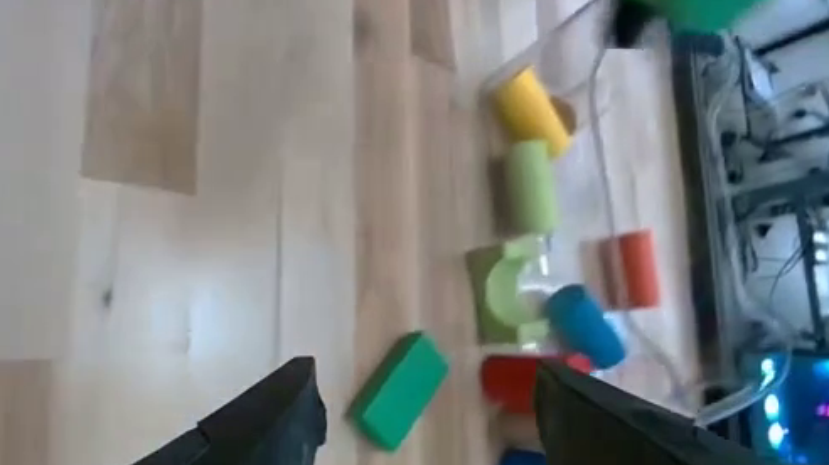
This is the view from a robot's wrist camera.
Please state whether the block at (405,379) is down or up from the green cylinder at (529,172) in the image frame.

down

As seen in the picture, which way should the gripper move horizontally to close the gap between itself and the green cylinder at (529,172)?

right

